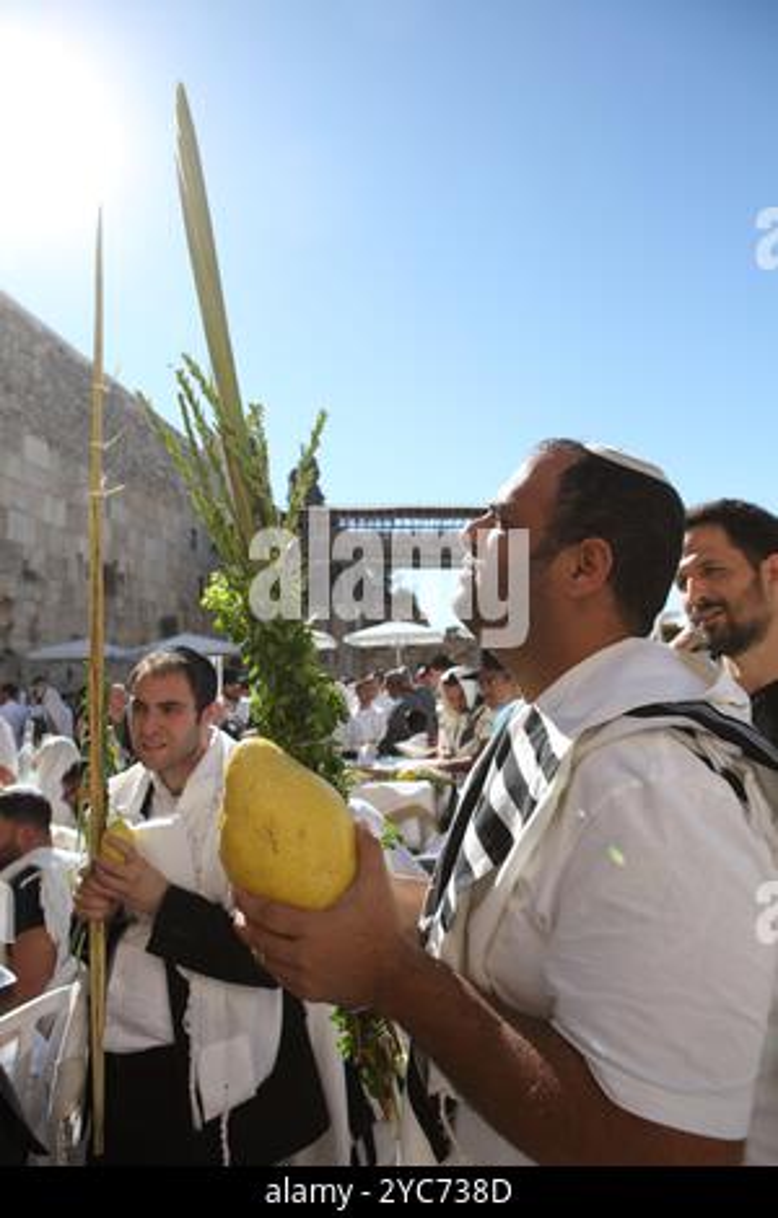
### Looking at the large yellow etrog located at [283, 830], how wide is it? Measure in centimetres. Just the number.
13

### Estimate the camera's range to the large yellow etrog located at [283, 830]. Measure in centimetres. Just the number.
122

